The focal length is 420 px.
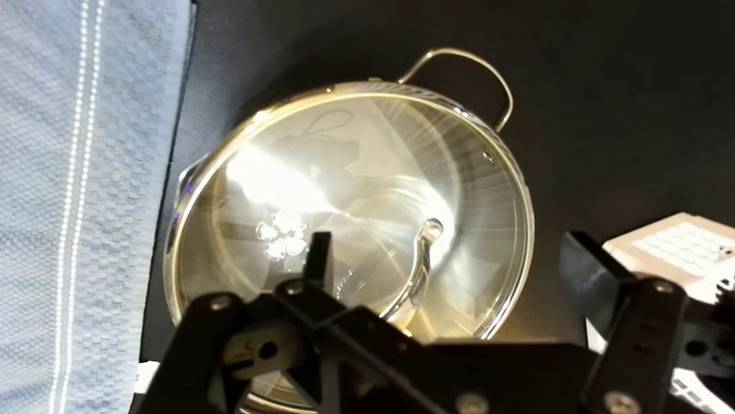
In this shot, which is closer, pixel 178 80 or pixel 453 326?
pixel 178 80

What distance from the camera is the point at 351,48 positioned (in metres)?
0.34

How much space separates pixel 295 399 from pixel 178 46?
271 mm

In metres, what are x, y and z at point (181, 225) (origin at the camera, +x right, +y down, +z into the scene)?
(-0.111, 0.010, 0.248)

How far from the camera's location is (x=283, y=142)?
0.35 metres

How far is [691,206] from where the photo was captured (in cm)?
48.2

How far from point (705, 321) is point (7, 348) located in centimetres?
48.2

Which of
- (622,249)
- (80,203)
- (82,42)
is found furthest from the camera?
(622,249)

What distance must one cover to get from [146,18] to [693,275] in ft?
1.58

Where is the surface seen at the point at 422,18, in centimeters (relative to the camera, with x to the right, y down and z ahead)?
(4.3, -15.4, 34.1)

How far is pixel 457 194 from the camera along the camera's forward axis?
1.305 feet

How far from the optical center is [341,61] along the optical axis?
13.38 inches

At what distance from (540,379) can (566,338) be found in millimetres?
501

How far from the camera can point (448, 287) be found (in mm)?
411

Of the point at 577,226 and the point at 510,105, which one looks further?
the point at 577,226

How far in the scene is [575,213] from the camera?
0.45 meters

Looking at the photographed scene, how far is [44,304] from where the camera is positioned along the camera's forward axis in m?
0.36

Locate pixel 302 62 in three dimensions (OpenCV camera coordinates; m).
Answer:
(-0.053, -0.115, 0.334)

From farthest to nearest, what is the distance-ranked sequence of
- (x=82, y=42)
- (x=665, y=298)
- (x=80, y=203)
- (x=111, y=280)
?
1. (x=111, y=280)
2. (x=80, y=203)
3. (x=82, y=42)
4. (x=665, y=298)

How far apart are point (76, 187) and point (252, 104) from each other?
15.0 cm

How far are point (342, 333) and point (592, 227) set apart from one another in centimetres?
44.9

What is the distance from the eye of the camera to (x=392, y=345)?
0.09 meters

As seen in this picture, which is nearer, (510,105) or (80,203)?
(80,203)
